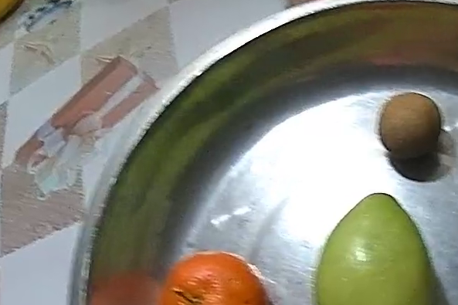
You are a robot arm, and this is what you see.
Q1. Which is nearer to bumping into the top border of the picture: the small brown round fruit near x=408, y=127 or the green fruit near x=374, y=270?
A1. the small brown round fruit

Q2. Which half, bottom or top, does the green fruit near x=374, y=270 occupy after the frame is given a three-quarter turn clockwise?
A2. top

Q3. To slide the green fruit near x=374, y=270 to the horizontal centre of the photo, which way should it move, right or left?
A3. left

